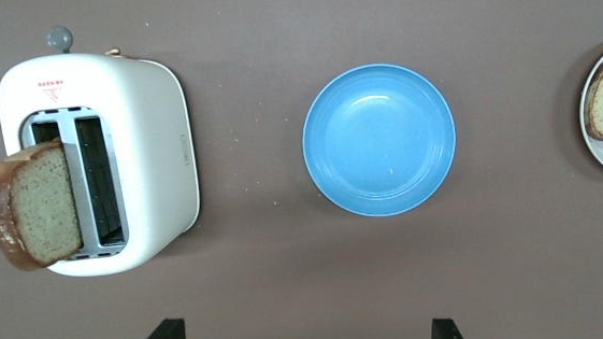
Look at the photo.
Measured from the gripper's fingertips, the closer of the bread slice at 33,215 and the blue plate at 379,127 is the bread slice.
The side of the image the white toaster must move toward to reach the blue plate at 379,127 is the right.
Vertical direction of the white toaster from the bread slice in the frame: up
